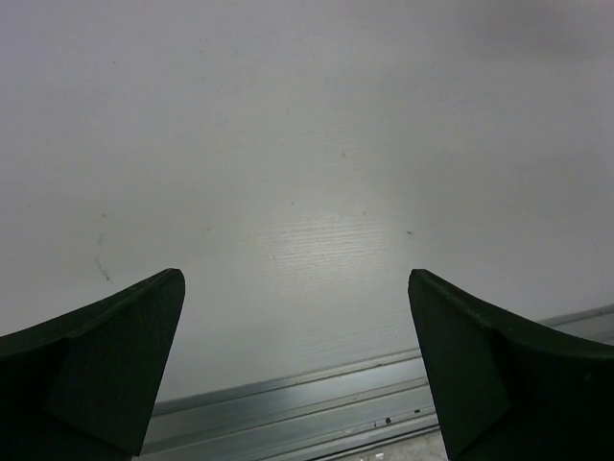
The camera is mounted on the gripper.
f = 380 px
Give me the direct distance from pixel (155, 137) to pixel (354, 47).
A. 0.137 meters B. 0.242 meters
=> B.
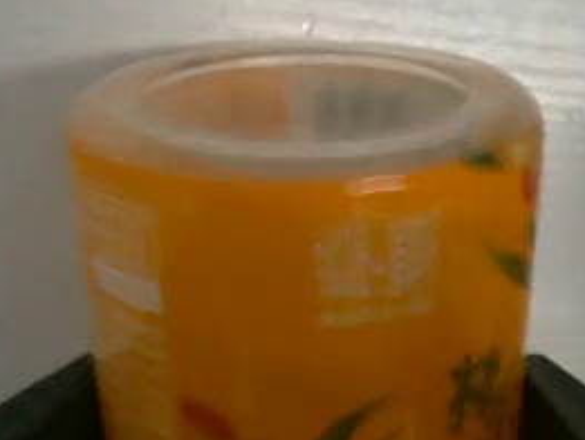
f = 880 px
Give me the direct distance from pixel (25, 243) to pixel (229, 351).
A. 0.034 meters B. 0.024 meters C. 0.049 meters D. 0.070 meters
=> D.
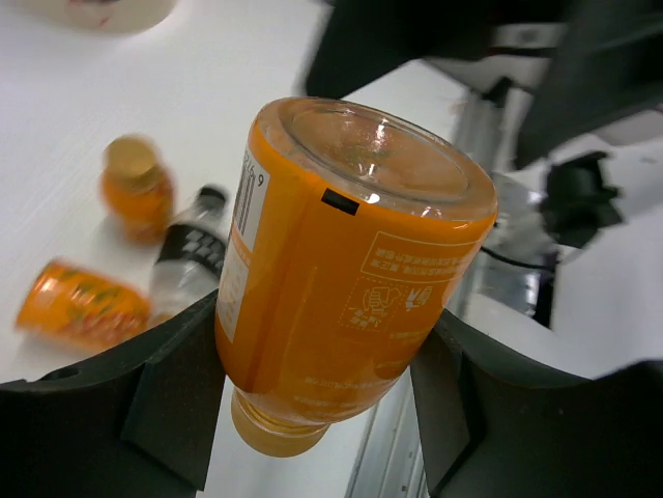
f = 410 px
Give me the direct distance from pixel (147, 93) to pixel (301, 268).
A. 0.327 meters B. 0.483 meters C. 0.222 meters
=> B.
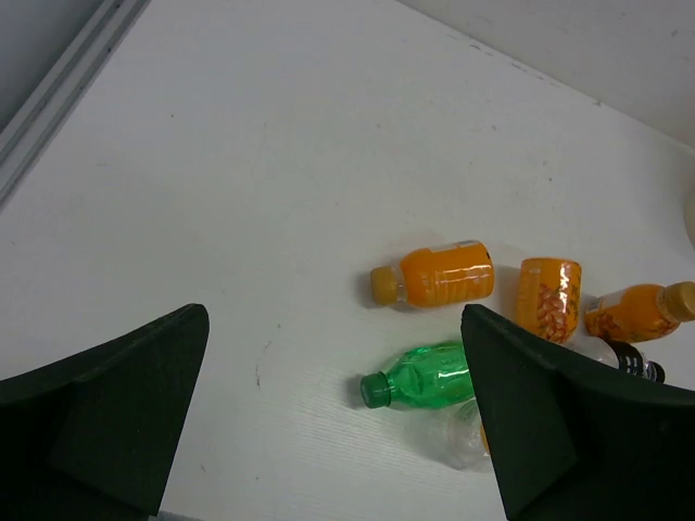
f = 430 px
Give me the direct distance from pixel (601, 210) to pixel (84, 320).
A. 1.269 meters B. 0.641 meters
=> B.
